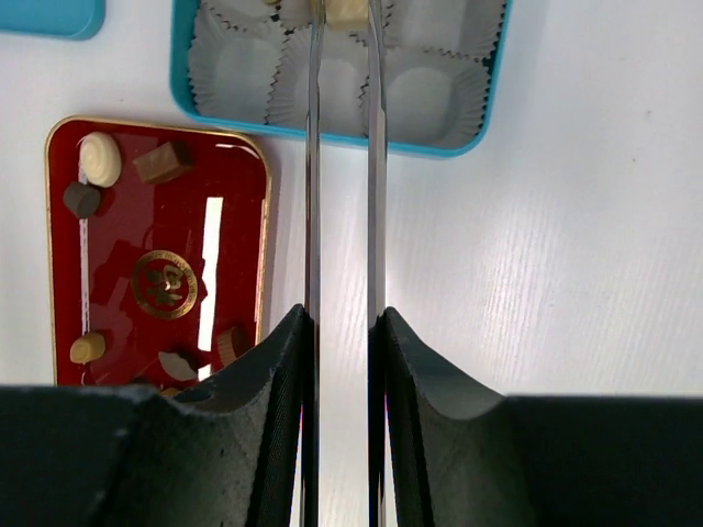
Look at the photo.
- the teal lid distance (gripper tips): 31.5 centimeters
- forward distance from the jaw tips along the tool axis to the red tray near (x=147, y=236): 14.1 centimeters
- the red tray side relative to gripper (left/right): left
